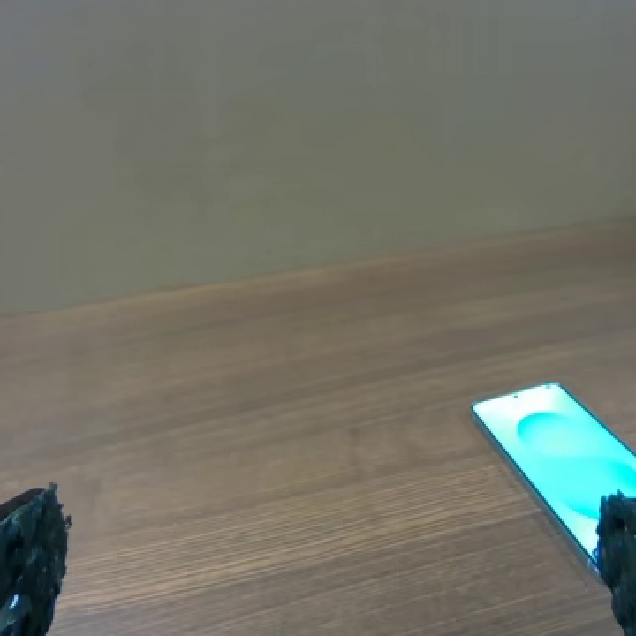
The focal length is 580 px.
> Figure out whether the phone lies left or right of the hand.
right
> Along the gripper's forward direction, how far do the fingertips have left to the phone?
19.9 centimetres
